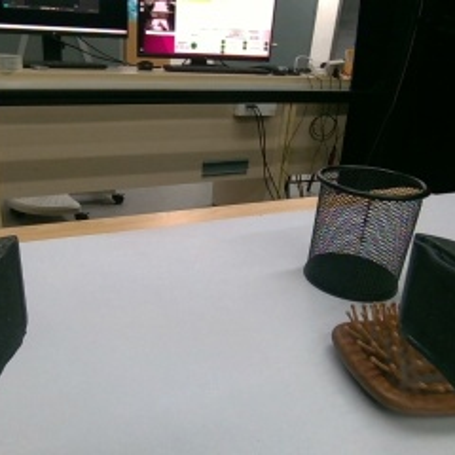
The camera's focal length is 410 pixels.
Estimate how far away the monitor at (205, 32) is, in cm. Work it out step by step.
True size: about 60.1 cm
Opposite edges: (137, 32), (272, 32)
Apparent size = 272 - 137 = 135 px
Distance from the camera = focal length * true size / apparent size = 410 * 60.1 / 135 = 182.5 cm
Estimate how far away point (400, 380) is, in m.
0.25
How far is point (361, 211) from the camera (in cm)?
32.5
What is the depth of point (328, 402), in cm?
24.8
